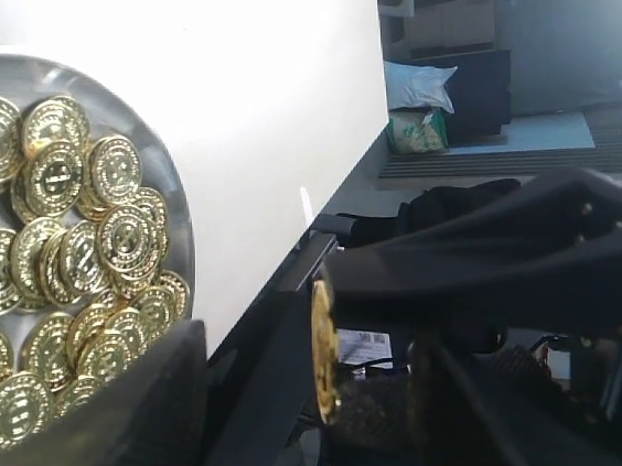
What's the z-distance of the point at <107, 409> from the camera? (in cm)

It's roughly 8.0 cm from the lens.

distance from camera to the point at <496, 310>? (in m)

Depth: 0.126 m.

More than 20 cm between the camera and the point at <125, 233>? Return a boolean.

true

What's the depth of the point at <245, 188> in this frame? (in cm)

Maybe 41.9 cm.

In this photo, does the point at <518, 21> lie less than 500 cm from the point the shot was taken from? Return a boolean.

true

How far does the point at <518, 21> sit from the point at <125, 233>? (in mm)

About 3313 mm apart.

